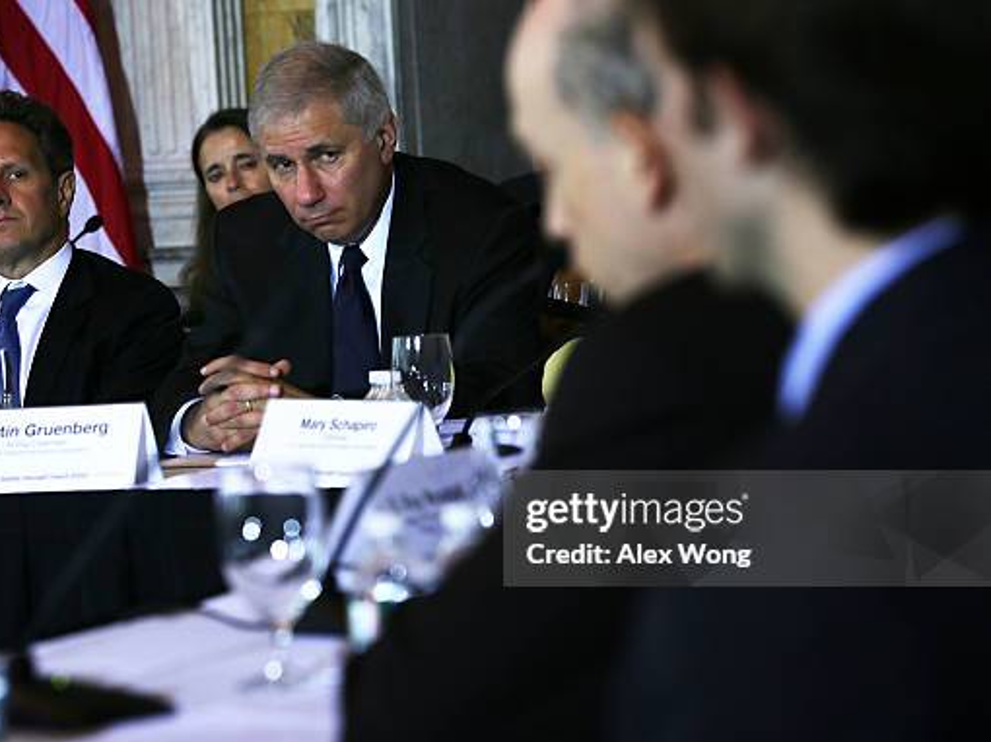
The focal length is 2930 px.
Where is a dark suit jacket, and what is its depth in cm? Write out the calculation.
Pixel: (418, 290)
Endpoints: (205, 309), (546, 274)
Apparent span = √((546 − 205)² + (309 − 274)²) = 343 px
Real span ≈ 44.4 cm
Distance = focal length × real span / apparent span = 2930 × 44.4 / 343 = 379.3 cm
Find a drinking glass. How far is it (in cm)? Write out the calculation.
Pixel: (271, 548)
Endpoints: (263, 467), (284, 682)
Apparent span = √((284 − 263)² + (682 − 467)²) = 216 px
Real span ≈ 16.7 cm
Distance = focal length × real span / apparent span = 2930 × 16.7 / 216 = 226.5 cm
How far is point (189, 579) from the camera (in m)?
3.20
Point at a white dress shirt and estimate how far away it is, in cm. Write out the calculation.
Pixel: (372, 284)
Endpoints: (166, 451), (395, 191)
Apparent span = √((395 − 166)² + (451 − 191)²) = 346 px
Real span ≈ 45.0 cm
Distance = focal length × real span / apparent span = 2930 × 45.0 / 346 = 381.1 cm
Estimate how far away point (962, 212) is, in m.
1.93
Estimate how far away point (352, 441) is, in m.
3.14
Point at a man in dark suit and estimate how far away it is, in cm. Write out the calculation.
Pixel: (350, 261)
Endpoints: (175, 451), (440, 164)
Apparent span = √((440 − 175)² + (451 − 164)²) = 391 px
Real span ≈ 50.1 cm
Distance = focal length × real span / apparent span = 2930 × 50.1 / 391 = 375.4 cm
